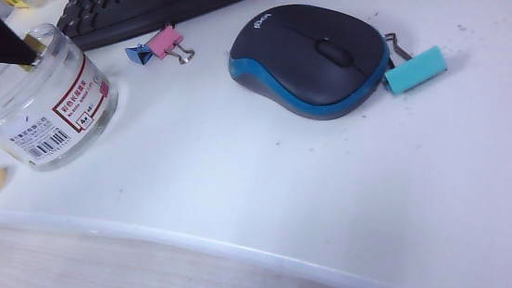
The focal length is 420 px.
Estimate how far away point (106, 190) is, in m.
0.287
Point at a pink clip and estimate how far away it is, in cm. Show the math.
Position in the image: (169, 38)
Edges: (161, 58), (182, 37)
Apparent size = sqrt((182 - 161)**2 + (58 - 37)**2) = 30 px
Physical size ~ 2.6 cm
Distance = focal length * physical size / apparent size = 420 * 2.6 / 30 = 36.4 cm
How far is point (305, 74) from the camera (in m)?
0.212
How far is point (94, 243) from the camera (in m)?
0.354
